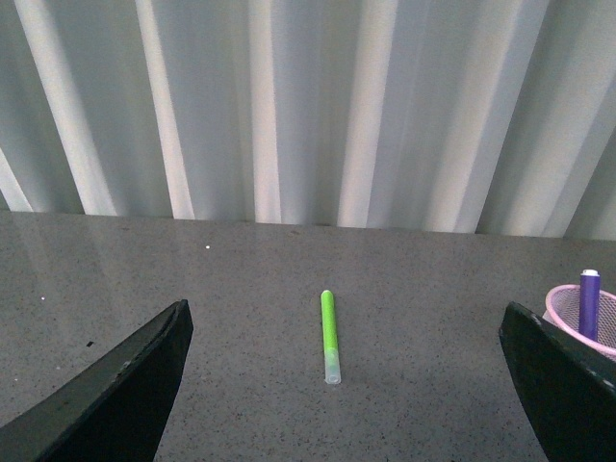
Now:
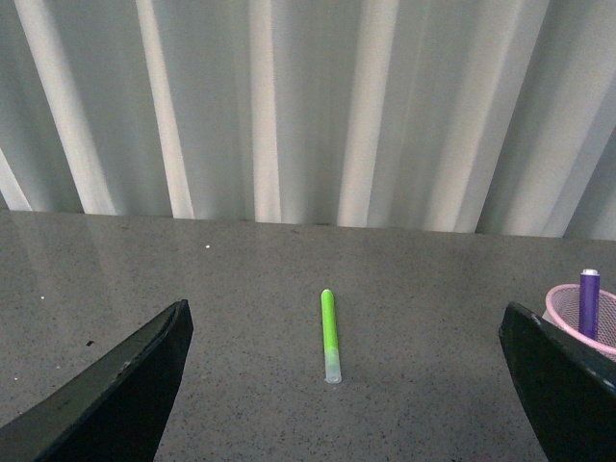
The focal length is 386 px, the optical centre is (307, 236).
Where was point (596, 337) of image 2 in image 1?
[596, 337]
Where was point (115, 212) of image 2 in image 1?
[116, 213]
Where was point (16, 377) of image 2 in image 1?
[17, 378]
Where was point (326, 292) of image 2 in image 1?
[326, 292]
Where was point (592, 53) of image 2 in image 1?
[592, 53]
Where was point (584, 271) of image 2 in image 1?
[584, 272]
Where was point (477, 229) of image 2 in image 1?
[478, 229]
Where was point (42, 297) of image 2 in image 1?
[43, 298]
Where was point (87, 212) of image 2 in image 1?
[87, 213]
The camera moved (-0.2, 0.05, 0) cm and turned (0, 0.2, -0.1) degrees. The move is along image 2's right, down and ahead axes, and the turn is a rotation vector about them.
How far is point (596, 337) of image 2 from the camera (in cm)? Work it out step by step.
Same point in image 1: (596, 337)
Lens distortion: small
Corrected for the turn = (596, 337) rotated by (0, -0.2, 0.1) degrees = (594, 337)
Shift in x = 594 - 596 = -2 px, too small to triangulate
Depth by eye: about 39.1 cm
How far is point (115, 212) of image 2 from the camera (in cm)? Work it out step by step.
Same point in image 1: (116, 213)
Lens distortion: small
Corrected for the turn = (116, 213) rotated by (0, -0.2, 0.1) degrees = (114, 213)
Shift in x = 114 - 115 = -1 px, too small to triangulate
Depth by eye: about 69.9 cm
